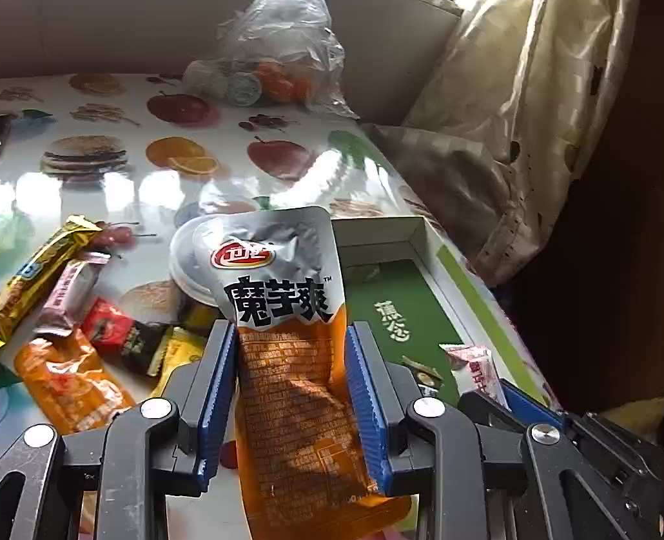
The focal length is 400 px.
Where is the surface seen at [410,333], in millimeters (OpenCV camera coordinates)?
(66, 54, 326)

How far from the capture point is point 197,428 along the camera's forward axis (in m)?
0.077

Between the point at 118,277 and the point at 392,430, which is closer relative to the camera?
the point at 392,430

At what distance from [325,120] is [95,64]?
1.187 ft

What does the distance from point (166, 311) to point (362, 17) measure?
2.005 ft

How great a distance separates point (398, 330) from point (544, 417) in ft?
0.516

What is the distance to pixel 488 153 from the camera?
0.690 meters

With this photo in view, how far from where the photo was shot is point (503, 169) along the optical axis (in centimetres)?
68.3

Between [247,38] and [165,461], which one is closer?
[165,461]

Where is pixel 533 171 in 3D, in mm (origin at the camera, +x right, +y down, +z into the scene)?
(369, -166, 637)

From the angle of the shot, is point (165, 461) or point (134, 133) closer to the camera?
point (165, 461)

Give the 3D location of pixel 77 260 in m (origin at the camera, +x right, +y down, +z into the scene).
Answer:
(-0.184, -0.003, 0.245)

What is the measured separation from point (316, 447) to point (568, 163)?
72.0 centimetres

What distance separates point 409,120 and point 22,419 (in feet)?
2.573

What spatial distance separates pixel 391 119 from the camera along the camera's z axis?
0.796 meters

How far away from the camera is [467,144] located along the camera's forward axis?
0.682 meters

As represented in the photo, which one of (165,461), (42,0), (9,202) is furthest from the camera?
(42,0)

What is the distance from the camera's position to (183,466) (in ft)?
0.230

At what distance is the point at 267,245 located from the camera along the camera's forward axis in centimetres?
14.5

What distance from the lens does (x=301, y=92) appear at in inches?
20.13

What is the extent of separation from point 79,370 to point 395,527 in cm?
22.2

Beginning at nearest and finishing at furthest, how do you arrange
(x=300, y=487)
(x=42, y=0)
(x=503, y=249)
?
(x=300, y=487) → (x=42, y=0) → (x=503, y=249)

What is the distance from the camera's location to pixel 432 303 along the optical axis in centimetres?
35.9
